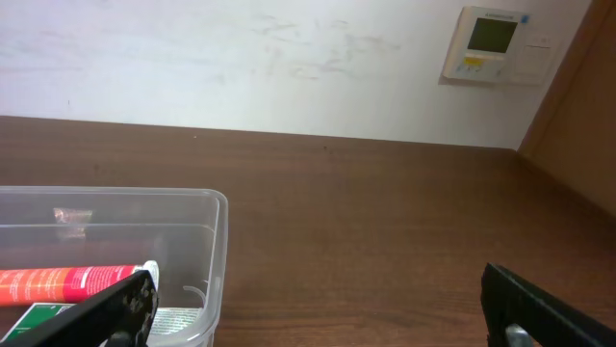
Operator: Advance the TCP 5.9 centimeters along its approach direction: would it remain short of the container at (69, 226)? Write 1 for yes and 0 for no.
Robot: 1
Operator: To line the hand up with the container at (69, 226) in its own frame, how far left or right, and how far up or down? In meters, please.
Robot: Left 0.202 meters; down 0.080 meters
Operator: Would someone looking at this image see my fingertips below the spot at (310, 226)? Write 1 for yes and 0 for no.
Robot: 1
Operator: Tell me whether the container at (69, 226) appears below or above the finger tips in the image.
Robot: Above
